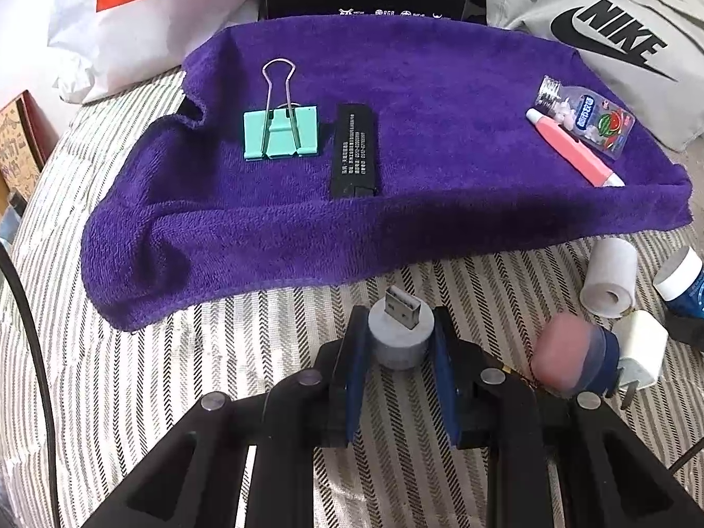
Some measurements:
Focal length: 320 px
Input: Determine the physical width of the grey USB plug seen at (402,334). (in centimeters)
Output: About 2.2 centimeters, judging by the image.
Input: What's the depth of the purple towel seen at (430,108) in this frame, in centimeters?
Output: I'd say 20.4 centimeters.
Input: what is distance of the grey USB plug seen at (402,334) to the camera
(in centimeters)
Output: Around 10.5 centimeters.
